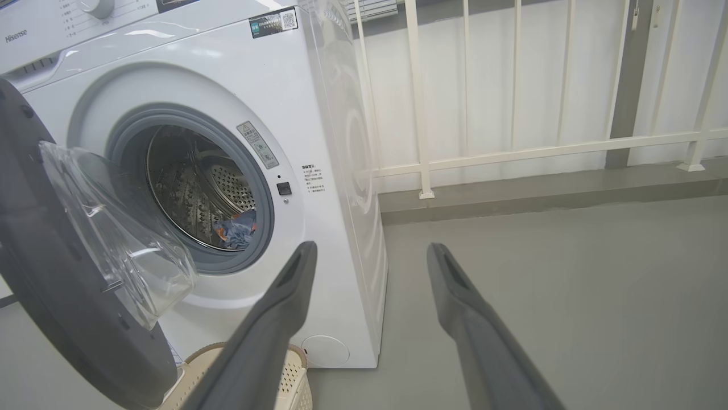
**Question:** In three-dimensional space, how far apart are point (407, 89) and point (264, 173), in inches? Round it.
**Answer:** 44

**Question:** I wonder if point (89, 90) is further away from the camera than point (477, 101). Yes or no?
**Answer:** no

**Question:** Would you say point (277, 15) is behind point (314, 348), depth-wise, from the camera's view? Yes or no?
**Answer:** no

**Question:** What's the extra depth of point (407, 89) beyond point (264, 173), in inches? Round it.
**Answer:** 34

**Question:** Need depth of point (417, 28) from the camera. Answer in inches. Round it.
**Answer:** 48

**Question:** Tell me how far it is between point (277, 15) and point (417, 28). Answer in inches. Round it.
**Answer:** 44

